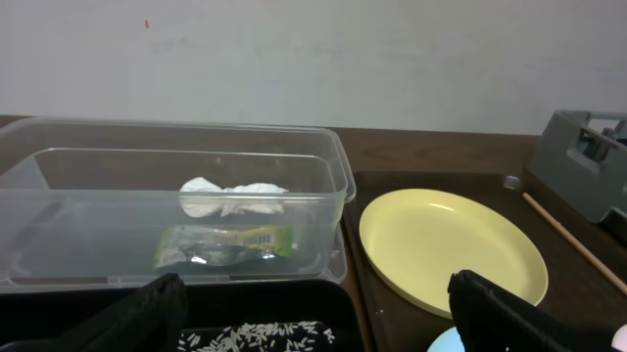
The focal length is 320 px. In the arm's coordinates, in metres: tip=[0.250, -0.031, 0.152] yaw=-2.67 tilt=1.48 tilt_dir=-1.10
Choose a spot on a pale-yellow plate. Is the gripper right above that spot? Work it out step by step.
Pale-yellow plate: pixel (451, 243)
Going straight down, the gripper lands: below the picture
Error right in the picture ~ 0.164 m
Error up in the picture ~ 0.199 m
Picture right, in the arm's axes = (cos(yaw), sin(yaw)) = (cos(-2.67), sin(-2.67)) = (-0.891, -0.454)
Picture up, in the arm's axes = (-sin(yaw), cos(yaw)) = (0.454, -0.891)
Move = error right * picture right + error up * picture up = 0.164 * (-0.891, -0.454) + 0.199 * (0.454, -0.891) = (-0.056, -0.252) m
Goal = tip + move = (0.250, -0.031) + (-0.056, -0.252) = (0.194, -0.283) m
Length of the move = sqrt((-0.056)**2 + (-0.252)**2) = 0.258 m
Lined up (within 0.02 m)? 0.258 >= 0.02, so no
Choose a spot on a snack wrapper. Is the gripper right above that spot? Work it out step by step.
Snack wrapper: pixel (225, 243)
Going straight down, the gripper lands: below the picture
Error right in the picture ~ -0.068 m
Error up in the picture ~ 0.146 m
Picture right, in the arm's axes = (cos(yaw), sin(yaw)) = (cos(-2.67), sin(-2.67)) = (-0.891, -0.454)
Picture up, in the arm's axes = (-sin(yaw), cos(yaw)) = (0.454, -0.891)
Move = error right * picture right + error up * picture up = -0.068 * (-0.891, -0.454) + 0.146 * (0.454, -0.891) = (0.127, -0.099) m
Goal = tip + move = (0.250, -0.031) + (0.127, -0.099) = (0.377, -0.130) m
Length of the move = sqrt(0.127**2 + (-0.099)**2) = 0.161 m
Lined up (within 0.02 m)? 0.161 >= 0.02, so no
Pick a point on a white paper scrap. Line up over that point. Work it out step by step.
White paper scrap: pixel (230, 198)
Going straight down, the gripper lands: below the picture
Error right in the picture ~ -0.060 m
Error up in the picture ~ 0.137 m
Picture right, in the arm's axes = (cos(yaw), sin(yaw)) = (cos(-2.67), sin(-2.67)) = (-0.891, -0.454)
Picture up, in the arm's axes = (-sin(yaw), cos(yaw)) = (0.454, -0.891)
Move = error right * picture right + error up * picture up = -0.060 * (-0.891, -0.454) + 0.137 * (0.454, -0.891) = (0.116, -0.095) m
Goal = tip + move = (0.250, -0.031) + (0.116, -0.095) = (0.366, -0.126) m
Length of the move = sqrt(0.116**2 + (-0.095)**2) = 0.150 m
Lined up already (within 0.02 m)? 0.150 >= 0.02, so no
